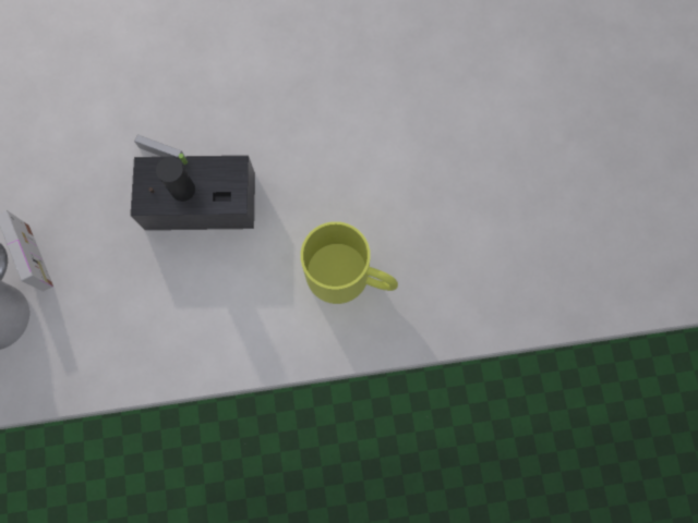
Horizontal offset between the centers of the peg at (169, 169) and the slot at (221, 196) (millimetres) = 46
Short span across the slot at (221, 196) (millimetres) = 12
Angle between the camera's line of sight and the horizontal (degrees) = 76
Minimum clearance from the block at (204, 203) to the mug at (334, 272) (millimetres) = 77
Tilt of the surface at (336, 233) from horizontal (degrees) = 90
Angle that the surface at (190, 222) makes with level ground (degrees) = 90
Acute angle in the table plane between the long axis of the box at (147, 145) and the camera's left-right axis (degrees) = 21
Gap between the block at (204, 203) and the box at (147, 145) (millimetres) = 13
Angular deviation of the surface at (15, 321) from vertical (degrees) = 1
